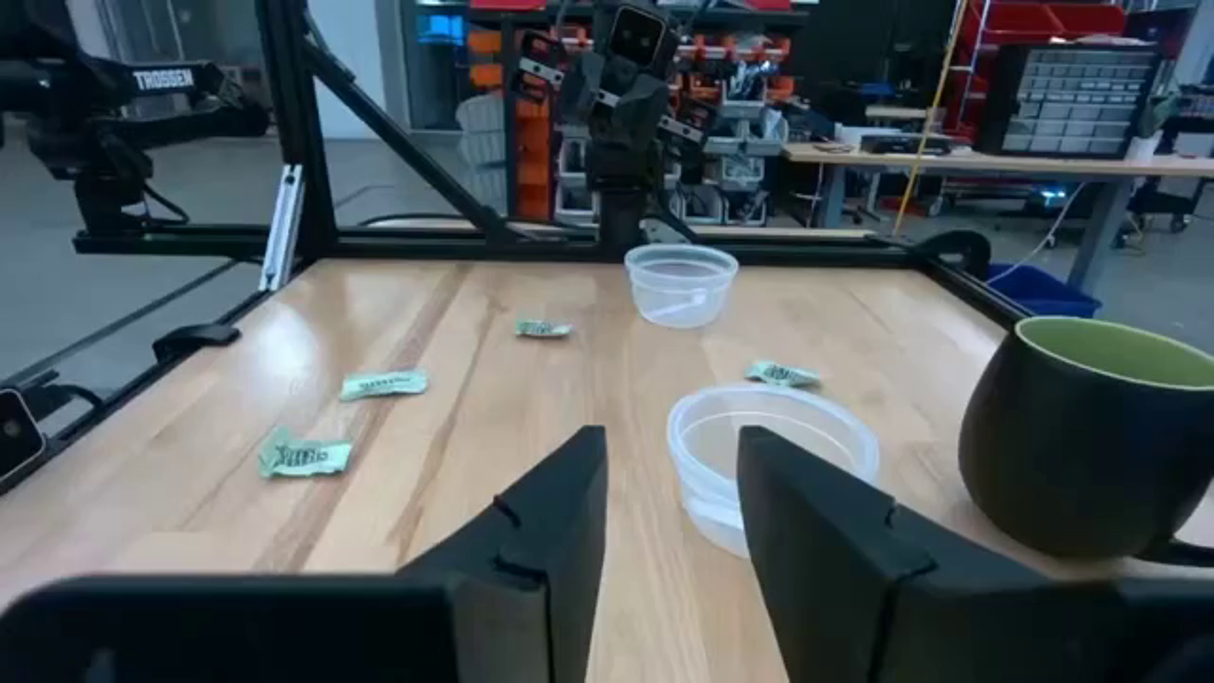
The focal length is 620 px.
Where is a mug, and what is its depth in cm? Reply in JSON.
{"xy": [1089, 410], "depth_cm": 27.2}
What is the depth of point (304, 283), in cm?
64.9
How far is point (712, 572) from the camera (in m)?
0.300
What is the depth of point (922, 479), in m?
0.373
